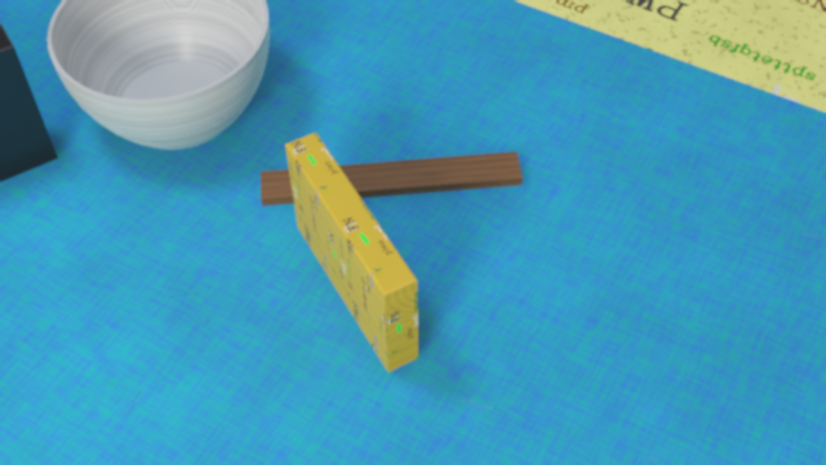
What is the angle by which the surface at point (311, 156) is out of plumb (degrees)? 90
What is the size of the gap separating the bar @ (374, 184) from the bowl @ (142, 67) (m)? 0.03
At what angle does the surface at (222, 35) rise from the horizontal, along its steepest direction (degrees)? 61
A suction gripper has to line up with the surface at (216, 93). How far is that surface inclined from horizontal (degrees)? 87
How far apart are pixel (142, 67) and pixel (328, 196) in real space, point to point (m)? 0.20
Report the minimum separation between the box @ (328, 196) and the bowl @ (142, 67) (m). 0.06
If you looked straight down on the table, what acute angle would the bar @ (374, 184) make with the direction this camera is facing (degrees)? 85
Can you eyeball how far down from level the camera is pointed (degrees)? 52
